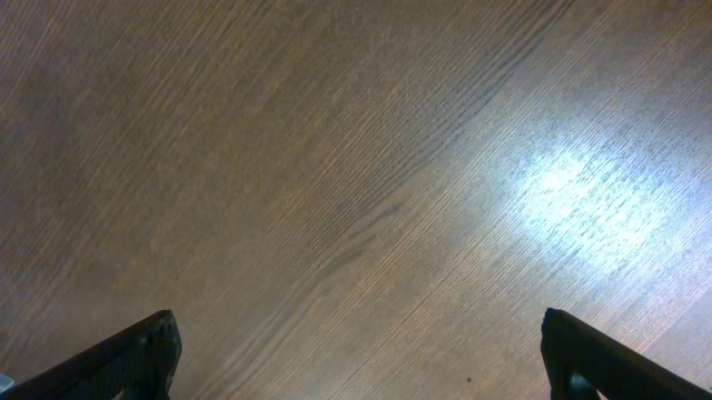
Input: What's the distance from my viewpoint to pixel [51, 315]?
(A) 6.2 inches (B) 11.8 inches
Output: B
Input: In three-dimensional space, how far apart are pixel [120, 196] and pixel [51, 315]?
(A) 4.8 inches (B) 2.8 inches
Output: A
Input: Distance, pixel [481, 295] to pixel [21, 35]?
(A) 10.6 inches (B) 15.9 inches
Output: B
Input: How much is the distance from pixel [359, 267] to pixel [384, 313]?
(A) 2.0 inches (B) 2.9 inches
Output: A
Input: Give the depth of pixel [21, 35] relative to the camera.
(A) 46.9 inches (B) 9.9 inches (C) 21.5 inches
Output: B
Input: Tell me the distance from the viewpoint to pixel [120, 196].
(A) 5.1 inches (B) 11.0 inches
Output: B
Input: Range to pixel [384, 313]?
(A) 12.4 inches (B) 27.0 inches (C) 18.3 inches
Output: A
